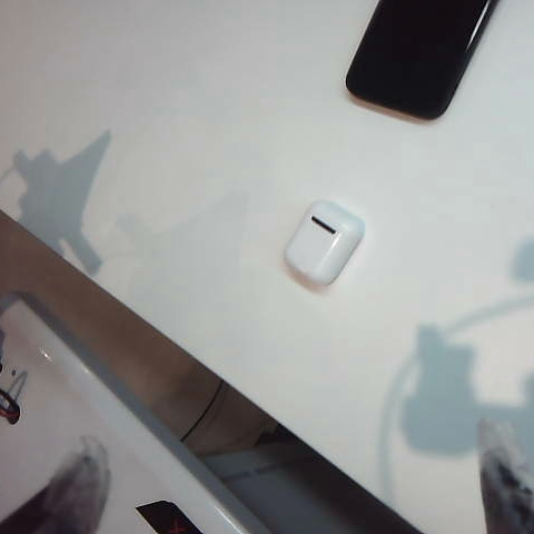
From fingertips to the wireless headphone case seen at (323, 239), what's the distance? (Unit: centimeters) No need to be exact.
26

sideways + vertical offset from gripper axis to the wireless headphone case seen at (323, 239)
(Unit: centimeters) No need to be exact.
left 1; down 8

